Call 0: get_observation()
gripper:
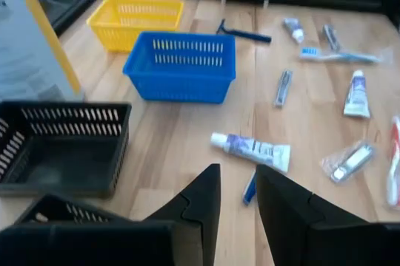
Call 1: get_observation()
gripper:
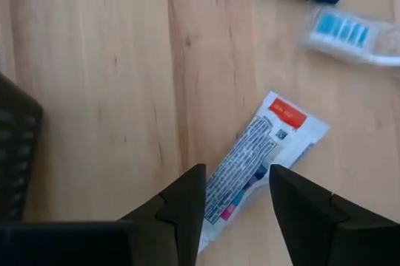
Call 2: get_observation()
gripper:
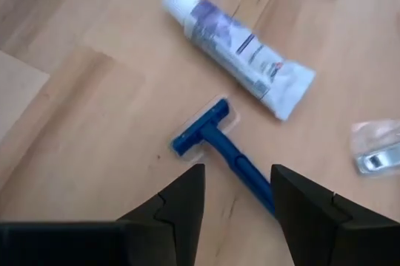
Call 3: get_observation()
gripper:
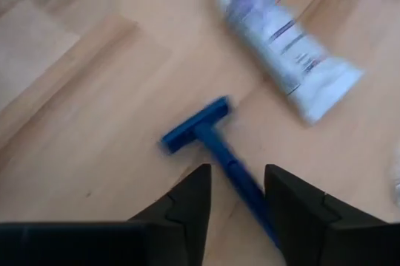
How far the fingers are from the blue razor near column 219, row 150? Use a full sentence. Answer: Right now, the blue razor near column 219, row 150 is 0.6 inches from the gripper tips.
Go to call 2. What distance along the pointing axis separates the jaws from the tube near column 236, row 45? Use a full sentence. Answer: The tube near column 236, row 45 lies ahead of the gripper tips, along the gripper axis, by 2.0 inches.
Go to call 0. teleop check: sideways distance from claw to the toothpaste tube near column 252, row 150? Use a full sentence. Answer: The left-right offset of the toothpaste tube near column 252, row 150 with respect to the end effector is 1.3 inches right.
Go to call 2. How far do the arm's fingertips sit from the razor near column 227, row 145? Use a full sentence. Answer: Measured from the fingertips, the razor near column 227, row 145 is 0.9 inches away.
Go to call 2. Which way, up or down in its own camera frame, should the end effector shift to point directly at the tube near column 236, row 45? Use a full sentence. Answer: In the camera picture, the vertical way to aim at the tube near column 236, row 45 is up.
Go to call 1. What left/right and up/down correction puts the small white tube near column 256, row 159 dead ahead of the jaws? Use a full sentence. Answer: Lining up the fingers on the small white tube near column 256, row 159 means moving them 0.4 inches right and 0.0 inches up.
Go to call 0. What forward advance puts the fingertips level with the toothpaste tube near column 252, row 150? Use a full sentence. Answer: Depth-wise, along the approach, the toothpaste tube near column 252, row 150 lies in front of the fingers by 6.9 inches.
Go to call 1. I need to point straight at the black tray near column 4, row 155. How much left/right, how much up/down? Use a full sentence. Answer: For the TCP to aim directly at the black tray near column 4, row 155, the required in-plane correction is 3.5 inches left and 0.7 inches up.
